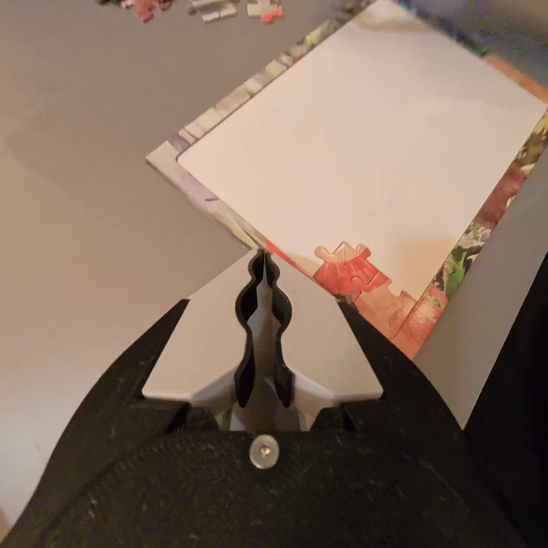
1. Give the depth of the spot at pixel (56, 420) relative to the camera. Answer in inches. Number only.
4.9
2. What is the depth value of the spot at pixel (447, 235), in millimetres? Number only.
185
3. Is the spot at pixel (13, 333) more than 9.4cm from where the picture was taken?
Yes
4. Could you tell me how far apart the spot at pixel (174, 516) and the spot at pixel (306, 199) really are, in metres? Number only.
0.172
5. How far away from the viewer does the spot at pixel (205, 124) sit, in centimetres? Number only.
18.7
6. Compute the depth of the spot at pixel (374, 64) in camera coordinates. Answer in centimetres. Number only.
22.6
